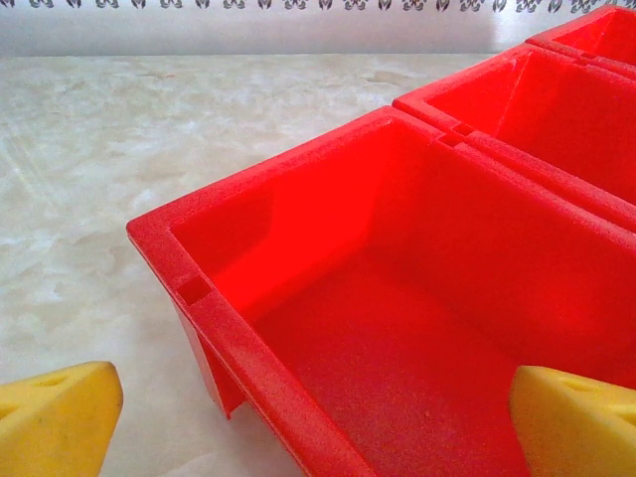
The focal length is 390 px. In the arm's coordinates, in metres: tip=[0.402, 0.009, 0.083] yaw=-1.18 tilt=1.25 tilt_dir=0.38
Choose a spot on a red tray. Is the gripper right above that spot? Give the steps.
Red tray: at (365, 282)
Where the gripper would land: (304, 467)
Gap right in the picture ≈ 0.029 m
Gap up in the picture ≈ 0.082 m
Picture right, in the arm's axes = (cos(yaw), sin(yaw)) = (cos(-1.18), sin(-1.18)) = (0.381, -0.925)
Picture up, in the arm's axes = (-sin(yaw), cos(yaw)) = (0.925, 0.381)
Move = gap right · picture right + gap up · picture up = 0.029 · (0.381, -0.925) + 0.082 · (0.925, 0.381) = (0.087, 0.004) m
New position = tip + move = (0.402, 0.009) + (0.087, 0.004) = (0.489, 0.013) m
Length of the move = √(0.087² + 0.004²) = 0.087 m
Lined up (within 0.02 m)? 0.087 ≥ 0.02, so no
